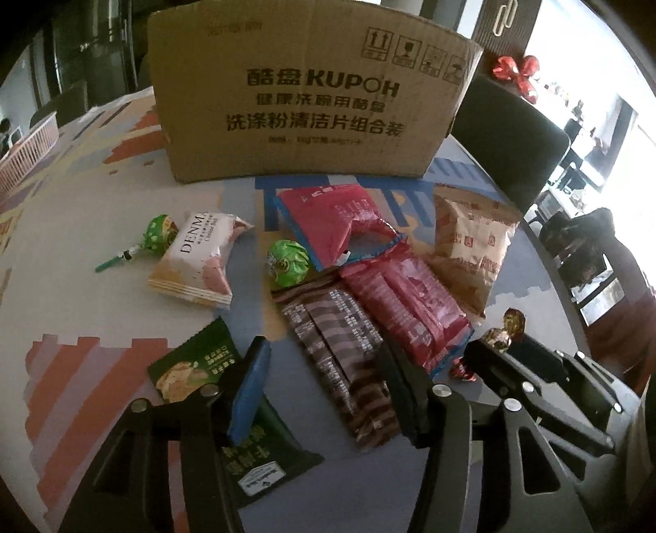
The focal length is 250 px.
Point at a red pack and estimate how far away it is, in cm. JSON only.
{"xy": [395, 283], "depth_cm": 13.6}
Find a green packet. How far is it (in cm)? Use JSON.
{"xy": [269, 458], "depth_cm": 8.7}
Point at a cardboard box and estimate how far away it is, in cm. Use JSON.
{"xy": [263, 85], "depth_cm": 12.4}
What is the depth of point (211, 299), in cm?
12.1
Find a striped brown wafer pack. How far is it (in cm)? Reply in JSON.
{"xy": [340, 339], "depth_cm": 12.4}
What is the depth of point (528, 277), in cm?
18.2
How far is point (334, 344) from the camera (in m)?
0.12
